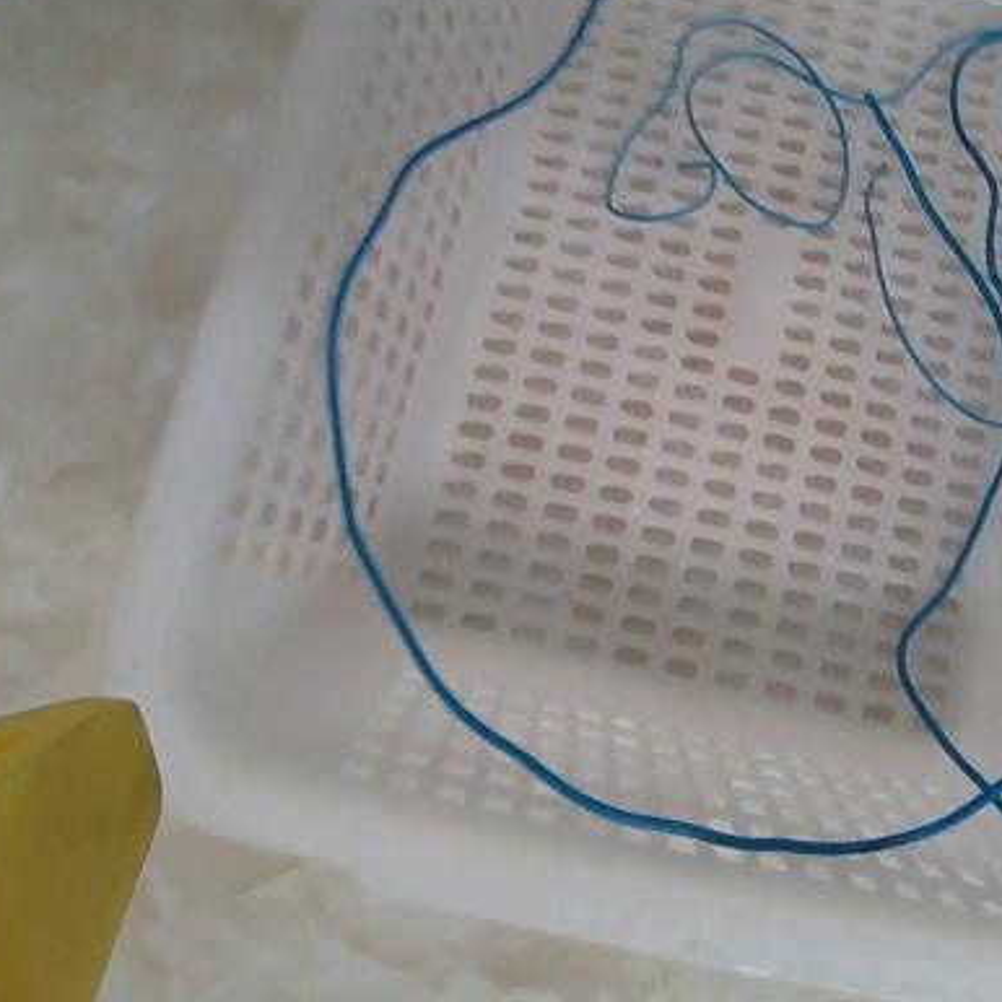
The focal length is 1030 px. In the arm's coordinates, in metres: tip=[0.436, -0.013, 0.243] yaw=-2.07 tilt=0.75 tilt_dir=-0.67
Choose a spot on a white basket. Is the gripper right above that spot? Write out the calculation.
White basket: at (663, 481)
Spot straight below the gripper: (548, 705)
Error right in the picture ≈ 0.035 m
Error up in the picture ≈ 0.068 m
Picture right, in the arm's axes = (cos(yaw), sin(yaw)) = (cos(-2.07), sin(-2.07)) = (-0.479, -0.878)
Picture up, in the arm's axes = (-sin(yaw), cos(yaw)) = (0.878, -0.479)
Move = error right · picture right + error up · picture up = 0.035 · (-0.479, -0.878) + 0.068 · (0.878, -0.479) = (0.043, -0.063) m
New position = tip + move = (0.436, -0.013) + (0.043, -0.063) = (0.479, -0.076) m
Distance to move = √(0.043² + (-0.063)²) = 0.076 m
Lined up (within 0.02 m)? 0.076 ≥ 0.02, so no
